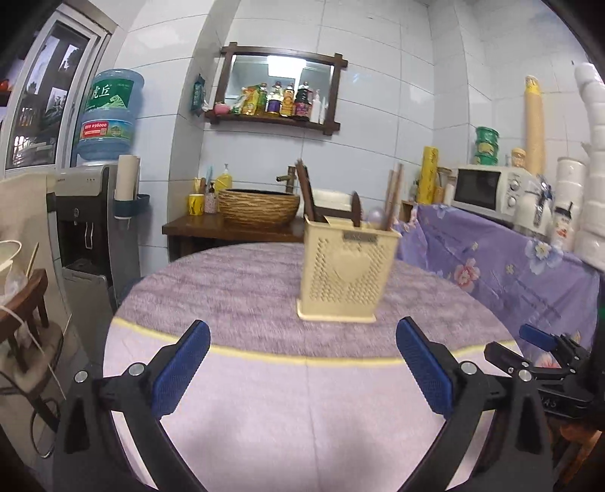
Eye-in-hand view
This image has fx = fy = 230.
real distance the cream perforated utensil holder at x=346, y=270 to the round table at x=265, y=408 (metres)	0.219
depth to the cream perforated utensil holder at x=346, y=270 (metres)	0.338
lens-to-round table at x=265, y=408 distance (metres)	0.194
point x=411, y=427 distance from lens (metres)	0.172
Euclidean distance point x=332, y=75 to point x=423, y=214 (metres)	0.997
